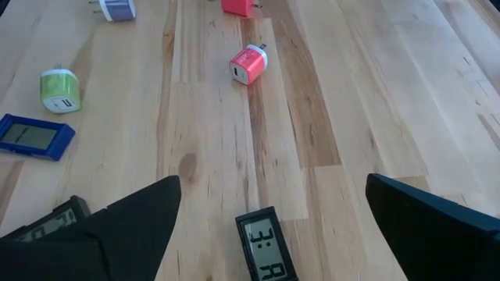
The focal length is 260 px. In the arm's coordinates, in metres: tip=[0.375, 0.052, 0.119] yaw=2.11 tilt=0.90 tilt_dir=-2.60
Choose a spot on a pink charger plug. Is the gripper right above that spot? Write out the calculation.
Pink charger plug: at (248, 64)
Going straight down, the gripper lands at: (268, 235)
Gap right in the picture ~ -0.019 m
Gap up in the picture ~ 0.175 m
Picture right, in the arm's axes = (cos(yaw), sin(yaw)) = (cos(2.11), sin(2.11)) = (-0.513, 0.858)
Picture up, in the arm's axes = (-sin(yaw), cos(yaw)) = (-0.858, -0.513)
Move = gap right * picture right + gap up * picture up = -0.019 * (-0.513, 0.858) + 0.175 * (-0.858, -0.513) = (-0.140, -0.106) m
Goal = tip + move = (0.375, 0.052) + (-0.140, -0.106) = (0.235, -0.054) m
Length of the move = sqrt((-0.140)**2 + (-0.106)**2) = 0.176 m
Lined up (within 0.02 m)? 0.176 >= 0.02, so no
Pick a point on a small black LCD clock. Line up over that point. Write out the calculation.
Small black LCD clock: at (263, 249)
Going straight down, the gripper lands at: (268, 235)
Gap right in the picture ~ -0.004 m
Gap up in the picture ~ -0.011 m
Picture right, in the arm's axes = (cos(yaw), sin(yaw)) = (cos(2.11), sin(2.11)) = (-0.513, 0.858)
Picture up, in the arm's axes = (-sin(yaw), cos(yaw)) = (-0.858, -0.513)
Move = gap right * picture right + gap up * picture up = -0.004 * (-0.513, 0.858) + (-0.011) * (-0.858, -0.513) = (0.011, 0.002) m
Goal = tip + move = (0.375, 0.052) + (0.011, 0.002) = (0.386, 0.054) m
Length of the move = sqrt(0.011**2 + 0.002**2) = 0.011 m
Lined up to begin with (within 0.02 m)? 0.011 < 0.02, so yes
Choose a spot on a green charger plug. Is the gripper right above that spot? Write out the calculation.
Green charger plug: at (61, 90)
Going straight down, the gripper lands at: (268, 235)
Gap right in the picture ~ -0.204 m
Gap up in the picture ~ 0.130 m
Picture right, in the arm's axes = (cos(yaw), sin(yaw)) = (cos(2.11), sin(2.11)) = (-0.513, 0.858)
Picture up, in the arm's axes = (-sin(yaw), cos(yaw)) = (-0.858, -0.513)
Move = gap right * picture right + gap up * picture up = -0.204 * (-0.513, 0.858) + 0.130 * (-0.858, -0.513) = (-0.007, -0.242) m
Goal = tip + move = (0.375, 0.052) + (-0.007, -0.242) = (0.368, -0.190) m
Length of the move = sqrt((-0.007)**2 + (-0.242)**2) = 0.242 m
Lined up (within 0.02 m)? 0.242 >= 0.02, so no
